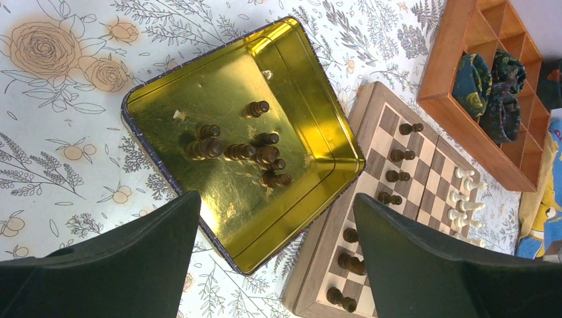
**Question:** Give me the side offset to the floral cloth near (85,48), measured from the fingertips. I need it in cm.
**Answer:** left: 15.1 centimeters

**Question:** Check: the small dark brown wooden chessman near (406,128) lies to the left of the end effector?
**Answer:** no

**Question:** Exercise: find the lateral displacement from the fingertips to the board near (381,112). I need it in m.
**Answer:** right: 0.126 meters

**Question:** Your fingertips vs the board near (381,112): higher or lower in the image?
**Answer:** lower

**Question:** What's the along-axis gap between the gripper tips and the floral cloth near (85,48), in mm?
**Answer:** approximately 127 millimeters

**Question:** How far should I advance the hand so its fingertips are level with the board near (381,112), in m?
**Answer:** approximately 0.194 meters

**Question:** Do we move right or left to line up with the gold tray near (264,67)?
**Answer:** left

